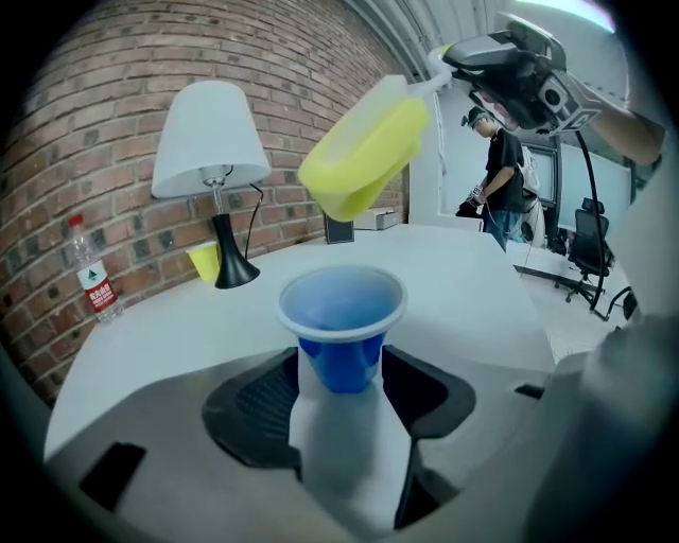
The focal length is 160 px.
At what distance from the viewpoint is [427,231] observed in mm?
627

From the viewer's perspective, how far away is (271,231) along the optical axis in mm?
476

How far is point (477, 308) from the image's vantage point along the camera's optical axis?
17.2cm

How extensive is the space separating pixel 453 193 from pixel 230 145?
2356 millimetres

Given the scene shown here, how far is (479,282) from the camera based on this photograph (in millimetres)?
228

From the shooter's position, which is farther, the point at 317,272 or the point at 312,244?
the point at 312,244

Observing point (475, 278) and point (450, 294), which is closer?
point (450, 294)

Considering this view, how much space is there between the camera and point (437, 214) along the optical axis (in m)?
1.144

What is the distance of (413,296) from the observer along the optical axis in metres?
0.214

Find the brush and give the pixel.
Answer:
(367,160)

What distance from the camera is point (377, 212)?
0.662m

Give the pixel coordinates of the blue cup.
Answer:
[343,317]

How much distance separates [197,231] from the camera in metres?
0.313

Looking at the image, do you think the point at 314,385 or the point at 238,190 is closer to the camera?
the point at 314,385

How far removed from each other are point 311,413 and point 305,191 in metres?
0.604

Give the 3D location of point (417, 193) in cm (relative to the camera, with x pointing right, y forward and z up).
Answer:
(63.2, 117.6, 62.4)

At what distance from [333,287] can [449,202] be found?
2.349 metres

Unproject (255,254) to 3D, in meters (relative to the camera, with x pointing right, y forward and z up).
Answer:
(-0.257, 0.450, 0.046)
